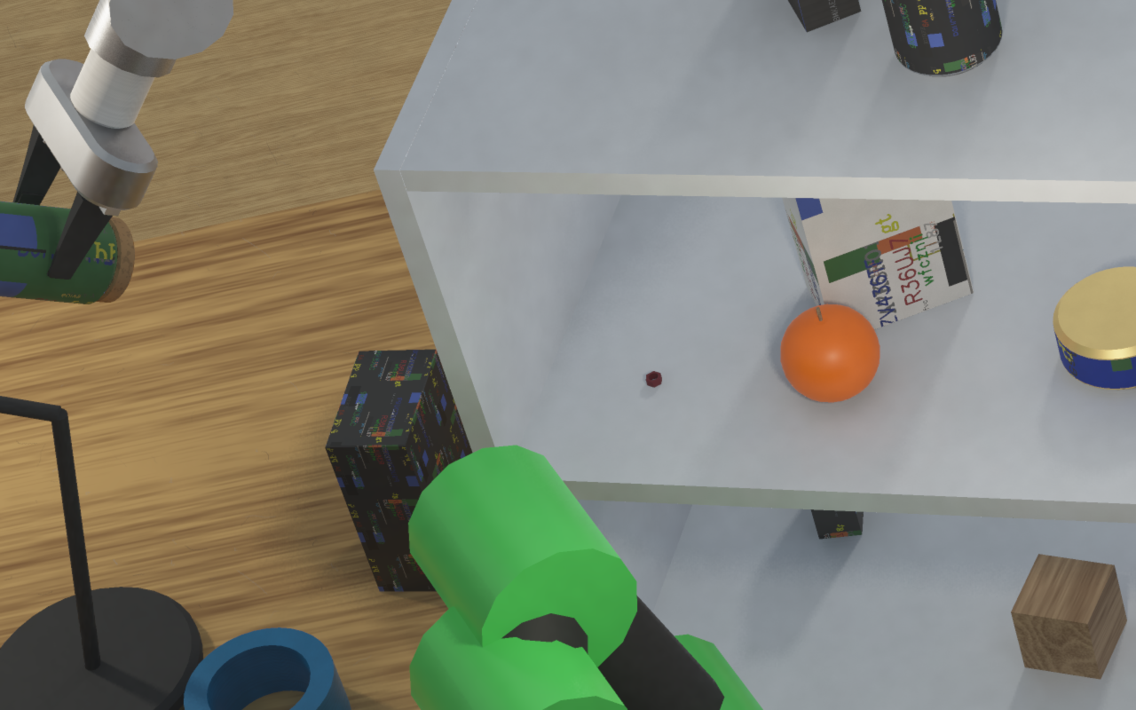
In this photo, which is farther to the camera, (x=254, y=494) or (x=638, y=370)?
(x=254, y=494)

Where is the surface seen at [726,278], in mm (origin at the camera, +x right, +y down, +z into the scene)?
(106, -51, 3143)

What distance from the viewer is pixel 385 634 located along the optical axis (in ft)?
11.113

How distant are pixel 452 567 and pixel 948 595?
0.542 meters

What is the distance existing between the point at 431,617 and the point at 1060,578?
0.485 m

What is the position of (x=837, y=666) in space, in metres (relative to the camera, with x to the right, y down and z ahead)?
(0.185, 0.214, 3.234)

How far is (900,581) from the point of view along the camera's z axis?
3278 millimetres

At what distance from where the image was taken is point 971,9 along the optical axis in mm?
2785

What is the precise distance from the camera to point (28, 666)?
342.5 centimetres

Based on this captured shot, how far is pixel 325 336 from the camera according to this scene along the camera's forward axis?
3645 millimetres

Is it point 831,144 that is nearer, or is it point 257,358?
point 831,144

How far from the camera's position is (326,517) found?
3.493 m

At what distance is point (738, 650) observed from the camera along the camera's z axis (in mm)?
3267

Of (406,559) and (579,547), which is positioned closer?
(579,547)

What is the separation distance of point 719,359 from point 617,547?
21.5cm

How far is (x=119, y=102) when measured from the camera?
336.6cm

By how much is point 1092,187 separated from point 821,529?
0.651m
